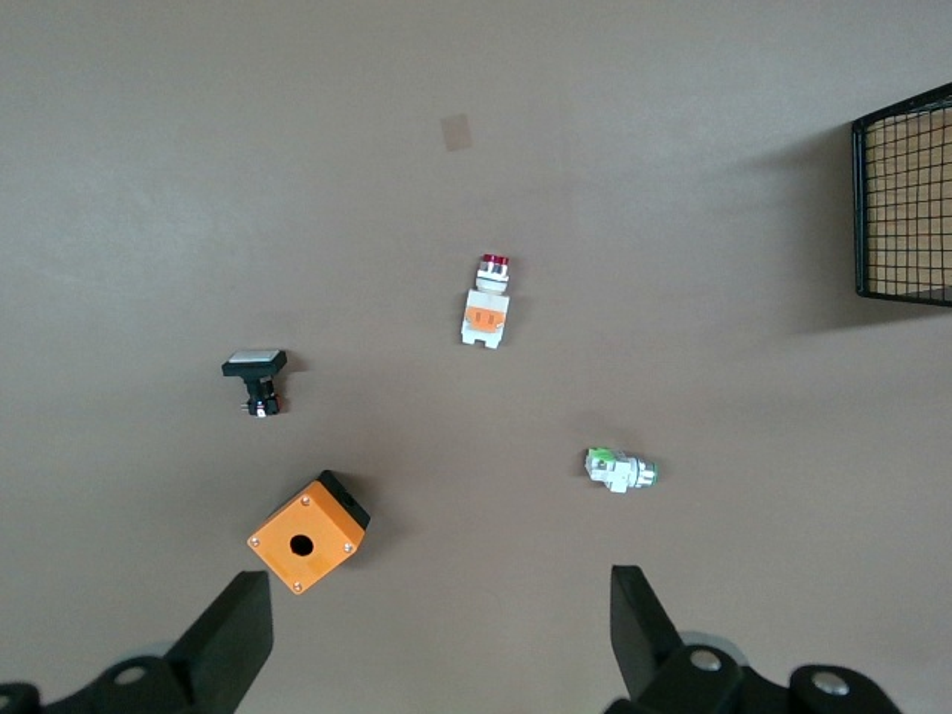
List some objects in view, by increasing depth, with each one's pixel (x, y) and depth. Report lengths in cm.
- black wire basket: [902, 152]; 50.0 cm
- white and orange switch: [487, 305]; 51.7 cm
- orange and black box: [322, 525]; 52.0 cm
- white and green connector: [619, 470]; 53.6 cm
- black plastic part: [327, 479]; 56.7 cm

